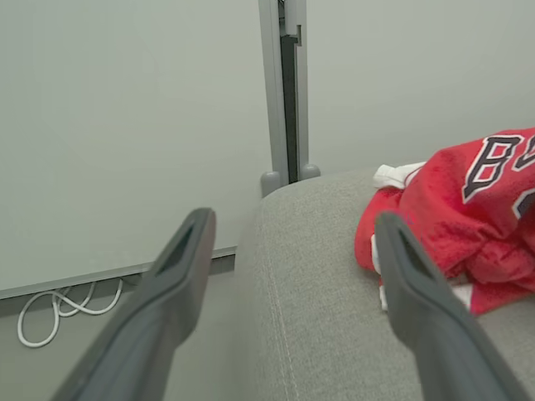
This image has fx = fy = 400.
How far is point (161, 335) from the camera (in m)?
0.07
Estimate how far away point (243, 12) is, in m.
0.64
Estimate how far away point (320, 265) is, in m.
0.36
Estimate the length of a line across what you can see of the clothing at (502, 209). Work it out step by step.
Real span ≈ 11.8 cm
Edge pixels: (491, 135), (516, 300)
Span in pixels = sqrt((516 - 491)^2 + (300 - 135)^2) = 167 px
